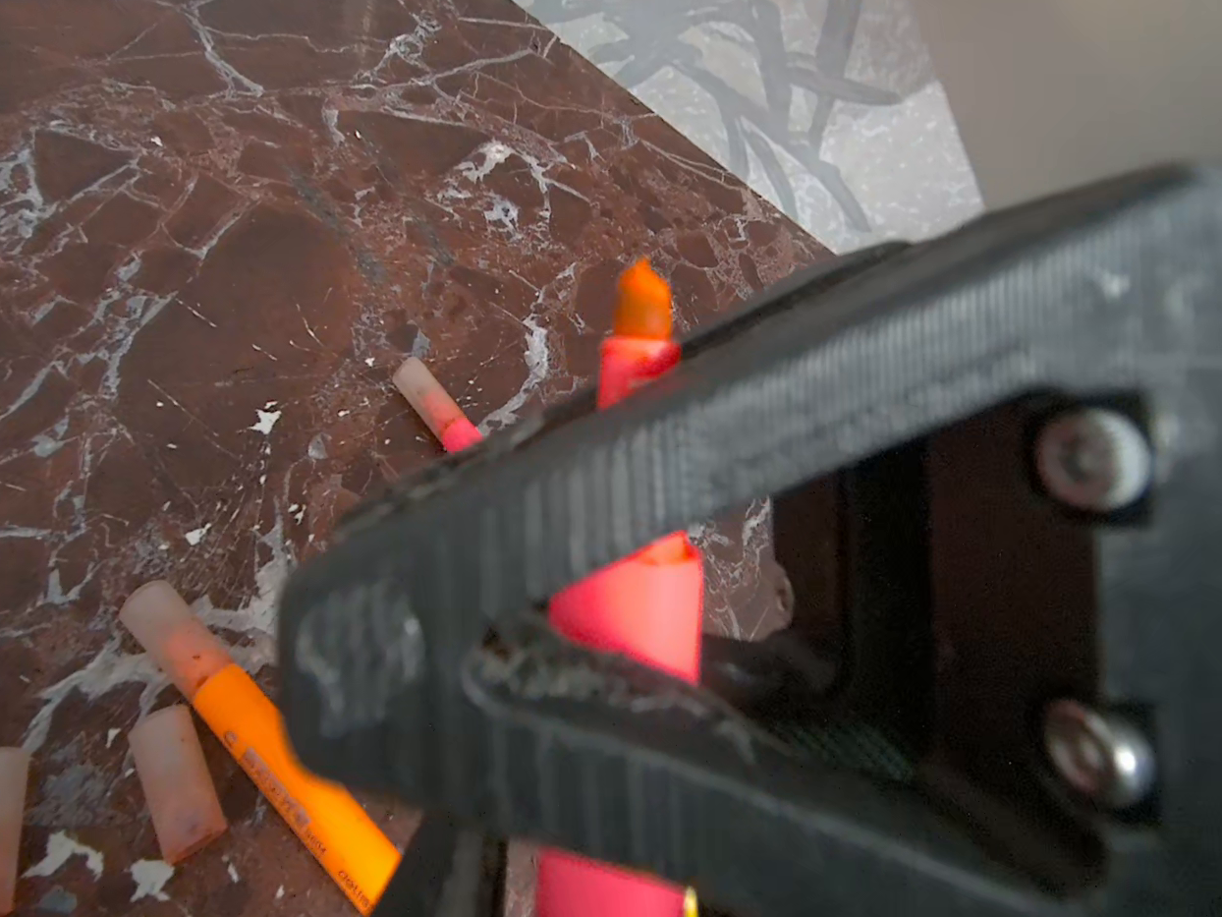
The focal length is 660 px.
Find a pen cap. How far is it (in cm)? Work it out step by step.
Position in the image: (188, 653)
Opposite edges: (135, 592), (209, 677)
Size in pixels = √((209 - 135)² + (677 - 592)²) = 113 px
Real size ≈ 3.5 cm
Depth = focal length × real size / size in pixels = 660 × 3.5 / 113 = 20.4 cm
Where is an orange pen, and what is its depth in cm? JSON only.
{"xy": [319, 808], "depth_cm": 19.3}
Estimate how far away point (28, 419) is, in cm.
23.7
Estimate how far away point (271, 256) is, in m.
0.319
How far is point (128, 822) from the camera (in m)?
0.186
